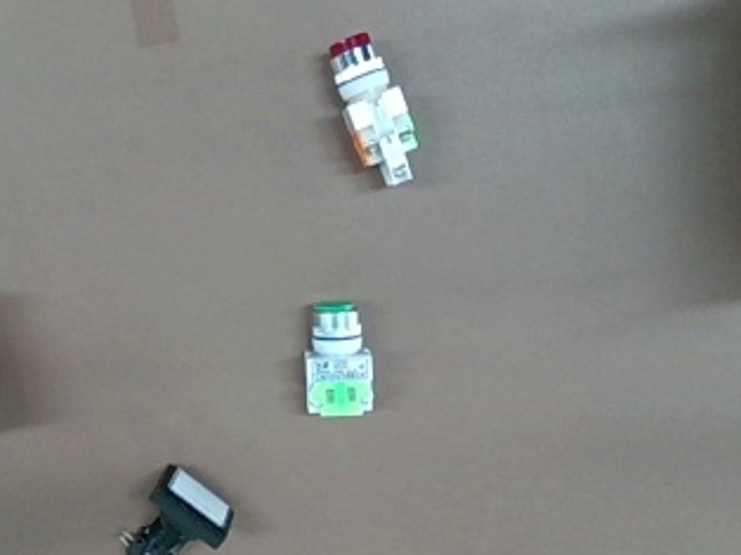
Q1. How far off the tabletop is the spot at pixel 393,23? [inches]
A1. 0.0 in

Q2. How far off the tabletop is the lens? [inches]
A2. 21.1 in

